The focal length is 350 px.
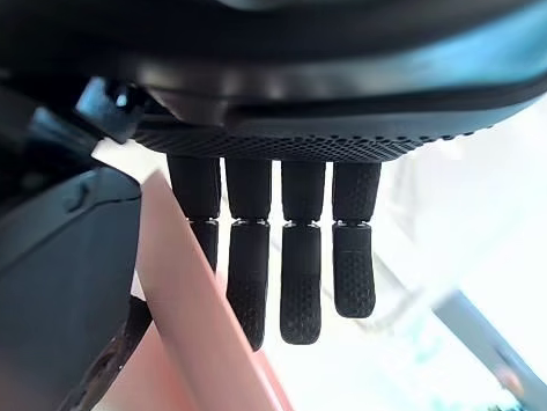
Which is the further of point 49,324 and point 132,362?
point 132,362

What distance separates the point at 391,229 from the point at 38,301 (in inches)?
27.44

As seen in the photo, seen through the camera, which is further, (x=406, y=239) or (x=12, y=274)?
(x=406, y=239)

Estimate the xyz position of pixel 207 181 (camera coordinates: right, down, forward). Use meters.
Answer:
(-0.022, -0.008, 0.119)

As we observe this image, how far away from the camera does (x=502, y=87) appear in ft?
0.186

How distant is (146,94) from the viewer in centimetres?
6.8

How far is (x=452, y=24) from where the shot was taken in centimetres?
4.8

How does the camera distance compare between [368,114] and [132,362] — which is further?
[132,362]

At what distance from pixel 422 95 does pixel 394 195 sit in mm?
664

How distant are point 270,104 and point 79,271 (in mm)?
47

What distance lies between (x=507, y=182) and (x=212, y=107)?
830 mm

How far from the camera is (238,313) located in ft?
0.387

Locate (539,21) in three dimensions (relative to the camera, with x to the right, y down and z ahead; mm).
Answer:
(39, -27, 47)

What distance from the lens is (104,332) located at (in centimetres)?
7.8

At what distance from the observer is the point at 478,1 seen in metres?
0.046

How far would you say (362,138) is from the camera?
0.079 meters

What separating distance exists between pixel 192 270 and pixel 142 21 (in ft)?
0.228

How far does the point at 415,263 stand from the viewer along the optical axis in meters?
0.723

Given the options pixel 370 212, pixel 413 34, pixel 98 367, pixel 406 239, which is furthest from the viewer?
pixel 406 239

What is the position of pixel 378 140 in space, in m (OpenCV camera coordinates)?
(0.025, -0.015, 0.079)

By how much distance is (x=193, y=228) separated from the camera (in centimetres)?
11.7

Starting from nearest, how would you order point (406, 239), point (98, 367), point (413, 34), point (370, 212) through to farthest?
point (413, 34) < point (98, 367) < point (370, 212) < point (406, 239)
